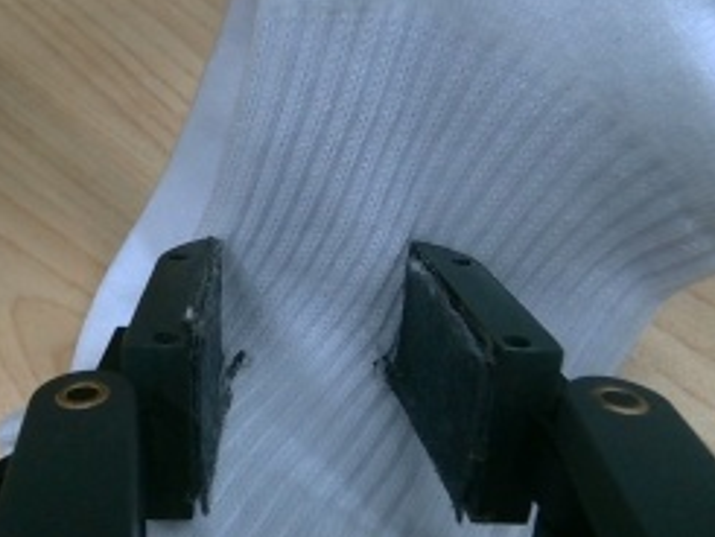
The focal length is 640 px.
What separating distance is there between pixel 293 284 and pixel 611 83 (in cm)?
5.9

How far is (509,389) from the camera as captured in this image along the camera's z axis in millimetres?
72

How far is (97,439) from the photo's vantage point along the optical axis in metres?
0.06

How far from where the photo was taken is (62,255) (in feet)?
0.41

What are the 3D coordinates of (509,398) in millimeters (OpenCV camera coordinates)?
(16, 14, 72)

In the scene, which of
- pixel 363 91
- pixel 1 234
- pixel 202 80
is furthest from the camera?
pixel 202 80

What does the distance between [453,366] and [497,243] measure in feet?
0.09

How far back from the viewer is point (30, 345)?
11.6cm

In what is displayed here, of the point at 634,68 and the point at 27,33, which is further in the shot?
the point at 27,33

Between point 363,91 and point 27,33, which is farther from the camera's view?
point 27,33

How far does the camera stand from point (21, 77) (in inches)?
5.82

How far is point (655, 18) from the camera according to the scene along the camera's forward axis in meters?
0.10

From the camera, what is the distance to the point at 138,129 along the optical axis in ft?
0.47

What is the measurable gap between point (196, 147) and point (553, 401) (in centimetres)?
8.1

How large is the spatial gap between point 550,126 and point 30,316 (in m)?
0.10

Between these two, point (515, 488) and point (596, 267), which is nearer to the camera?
point (515, 488)

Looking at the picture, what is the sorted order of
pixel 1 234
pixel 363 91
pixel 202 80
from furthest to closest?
pixel 202 80, pixel 1 234, pixel 363 91

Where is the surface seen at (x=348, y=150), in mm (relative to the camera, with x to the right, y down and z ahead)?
(-2, -18, 98)

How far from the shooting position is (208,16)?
0.16m

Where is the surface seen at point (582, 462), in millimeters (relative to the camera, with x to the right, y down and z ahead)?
(21, 19, 64)

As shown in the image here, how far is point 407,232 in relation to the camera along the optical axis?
0.334 ft

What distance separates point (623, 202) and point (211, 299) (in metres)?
0.06

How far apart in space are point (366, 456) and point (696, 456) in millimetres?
45
